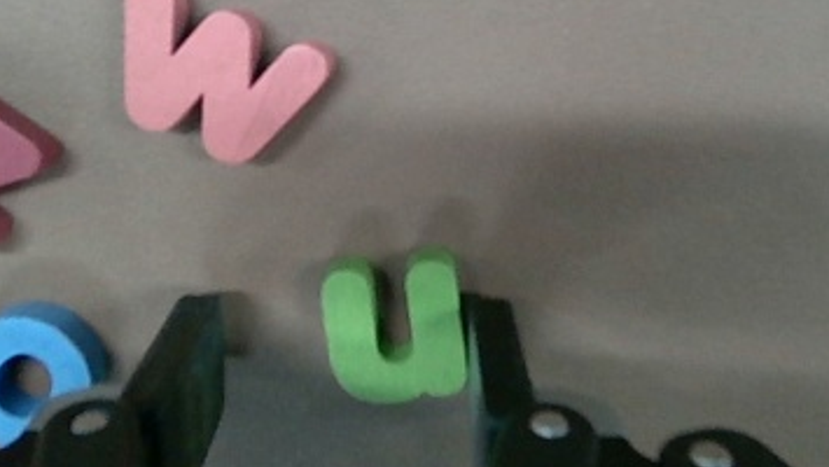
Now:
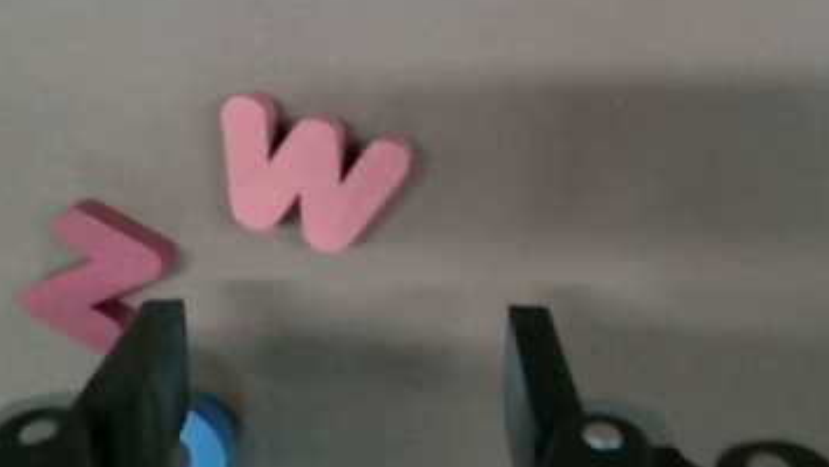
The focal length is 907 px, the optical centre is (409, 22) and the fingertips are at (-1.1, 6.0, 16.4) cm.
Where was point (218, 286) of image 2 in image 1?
[103, 192]
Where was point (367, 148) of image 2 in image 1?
[284, 52]
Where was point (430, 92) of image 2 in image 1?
out of view
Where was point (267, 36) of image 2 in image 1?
out of view
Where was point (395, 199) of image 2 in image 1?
[309, 111]
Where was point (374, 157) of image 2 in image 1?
[290, 62]
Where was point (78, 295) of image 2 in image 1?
out of view
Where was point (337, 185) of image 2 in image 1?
[246, 88]
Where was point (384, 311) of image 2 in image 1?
[285, 236]
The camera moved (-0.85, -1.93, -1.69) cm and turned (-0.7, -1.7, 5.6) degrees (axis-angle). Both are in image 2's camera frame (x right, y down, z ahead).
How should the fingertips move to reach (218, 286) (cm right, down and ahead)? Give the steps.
Same point in image 1: (103, 192)
Lens distortion: small
With the camera's turn undone = (103, 192) rotated by (0.7, 1.7, -5.6) degrees = (151, 206)
Shift in y = 206 - 286 = -80 px
Pixels from centre = 206 - 22 = 184 px
Depth = (focal length · move down - pixels from centre · move ahead) / shift = (907 · (-1.93) - 184 · (-1.69)) / (-80) = (-1750.51 - (-310.96)) / (-80) = -1439.55 / (-80) = 18.0 cm
Right of the camera = (x - centre x) · depth / focal length = (218 - 409) · 18.0 / 907 = -3.8 cm
Down from the camera = (y - centre y) · depth / focal length = (286 - 22) · 18.0 / 907 = 5.2 cm
Offset = (right, down, depth) - fingertips = (-3.8, 5.2, 18.0) - (-1.1, 6.0, 16.4) = (-2.7, -0.8, 1.6) cm
If I closed now, would that point be between the fingertips? no
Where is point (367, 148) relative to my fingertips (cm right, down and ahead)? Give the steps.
Same point in image 1: (284, 52)
Lens distortion: small
With the camera's turn undone = (284, 52) rotated by (0.7, 1.7, -5.6) degrees = (314, 52)
Shift in y = 52 - 148 = -96 px
Pixels from centre = 52 - 22 = 30 px
Depth = (focal length · move down - pixels from centre · move ahead) / shift = (907 · (-1.93) - 30 · (-1.69)) / (-96) = (-1750.51 - (-50.7)) / (-96) = -1699.81 / (-96) = 17.7 cm
Right of the camera = (x - centre x) · depth / focal length = (367 - 409) · 17.7 / 907 = -0.8 cm
Down from the camera = (y - centre y) · depth / focal length = (148 - 22) · 17.7 / 907 = 2.5 cm
Offset = (right, down, depth) - fingertips = (-0.8, 2.5, 17.7) - (-1.1, 6.0, 16.4) = (0.3, -3.5, 1.3) cm
If I closed now, would that point be between the fingertips? no
